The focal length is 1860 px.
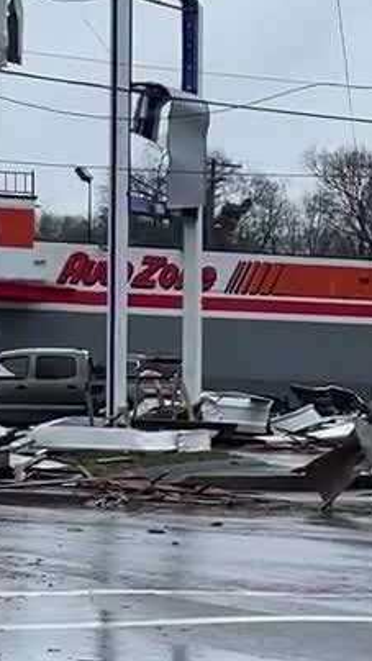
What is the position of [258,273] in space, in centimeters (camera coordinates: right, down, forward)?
(215, -171, 5565)

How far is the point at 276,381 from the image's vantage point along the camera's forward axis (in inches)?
2186

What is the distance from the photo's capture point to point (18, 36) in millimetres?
31025

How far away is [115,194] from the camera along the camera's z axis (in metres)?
35.5

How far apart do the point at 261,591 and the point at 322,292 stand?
4277 centimetres

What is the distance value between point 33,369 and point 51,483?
15.0 m

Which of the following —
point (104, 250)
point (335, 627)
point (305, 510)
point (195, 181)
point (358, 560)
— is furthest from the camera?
point (104, 250)

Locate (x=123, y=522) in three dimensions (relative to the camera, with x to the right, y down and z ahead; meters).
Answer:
(-0.71, 2.18, 21.22)

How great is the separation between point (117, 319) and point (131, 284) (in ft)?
64.1

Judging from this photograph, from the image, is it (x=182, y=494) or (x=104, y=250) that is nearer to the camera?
(x=182, y=494)

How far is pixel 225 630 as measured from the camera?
1200 centimetres

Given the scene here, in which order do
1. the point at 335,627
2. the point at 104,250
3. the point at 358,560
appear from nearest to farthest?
the point at 335,627 < the point at 358,560 < the point at 104,250

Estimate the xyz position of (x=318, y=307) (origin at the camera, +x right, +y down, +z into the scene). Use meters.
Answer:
(4.00, -0.69, 56.02)

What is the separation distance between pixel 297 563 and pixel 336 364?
131 feet

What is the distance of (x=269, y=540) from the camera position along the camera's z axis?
62.9ft

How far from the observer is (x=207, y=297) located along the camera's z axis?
5534 cm

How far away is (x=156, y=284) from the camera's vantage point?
54612 millimetres

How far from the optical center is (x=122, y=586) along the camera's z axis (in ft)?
47.4

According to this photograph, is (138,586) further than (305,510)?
No

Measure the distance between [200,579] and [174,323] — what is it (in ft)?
131

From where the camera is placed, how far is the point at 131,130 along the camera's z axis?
35.5 meters

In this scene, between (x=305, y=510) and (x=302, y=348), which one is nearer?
(x=305, y=510)

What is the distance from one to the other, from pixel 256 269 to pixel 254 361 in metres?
2.74
